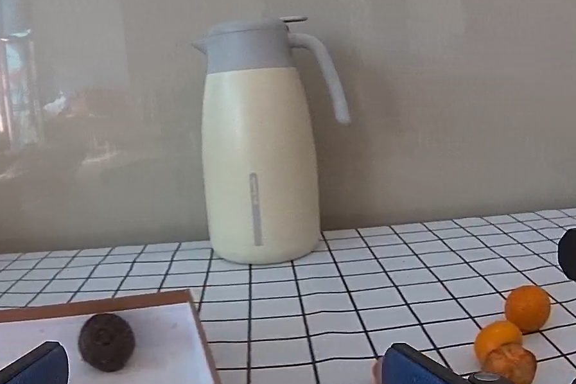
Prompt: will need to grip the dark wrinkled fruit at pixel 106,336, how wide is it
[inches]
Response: 1.6

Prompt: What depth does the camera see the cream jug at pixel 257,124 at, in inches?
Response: 19.7

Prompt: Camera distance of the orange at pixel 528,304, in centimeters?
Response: 31.6

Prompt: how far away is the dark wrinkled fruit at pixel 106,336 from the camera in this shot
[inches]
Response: 13.4

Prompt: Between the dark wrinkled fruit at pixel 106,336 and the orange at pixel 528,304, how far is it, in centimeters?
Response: 32.3

